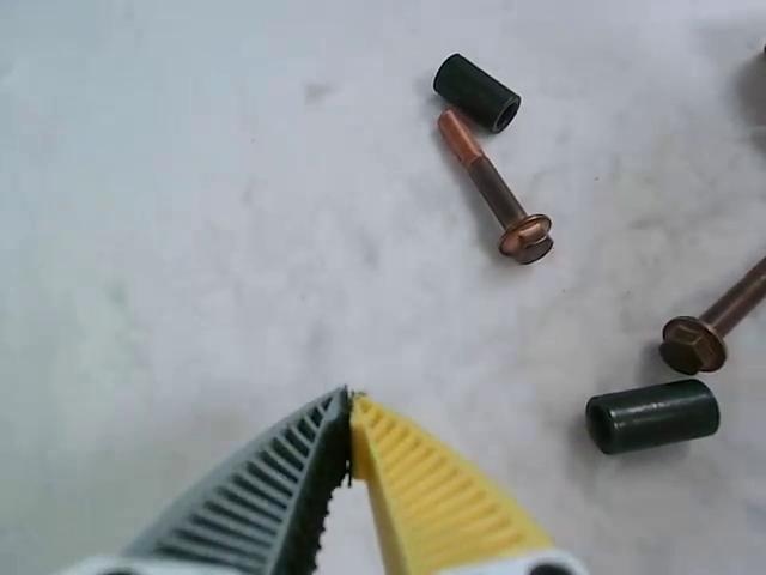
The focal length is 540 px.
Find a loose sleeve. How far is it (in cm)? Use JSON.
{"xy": [478, 91], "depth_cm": 23.9}
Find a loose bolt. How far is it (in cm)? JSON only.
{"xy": [493, 185], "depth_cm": 22.1}
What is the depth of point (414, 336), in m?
0.20
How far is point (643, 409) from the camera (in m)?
0.18
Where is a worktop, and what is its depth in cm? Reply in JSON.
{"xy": [181, 180], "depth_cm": 23.5}
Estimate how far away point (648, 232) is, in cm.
22.2
